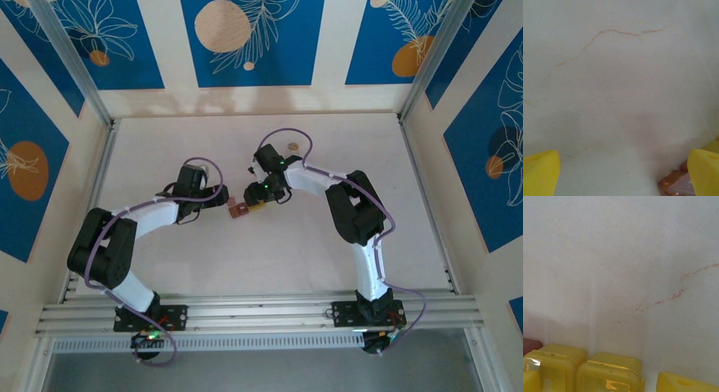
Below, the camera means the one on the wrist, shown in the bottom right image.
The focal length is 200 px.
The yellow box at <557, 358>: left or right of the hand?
left
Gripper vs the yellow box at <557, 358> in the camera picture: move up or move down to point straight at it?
up
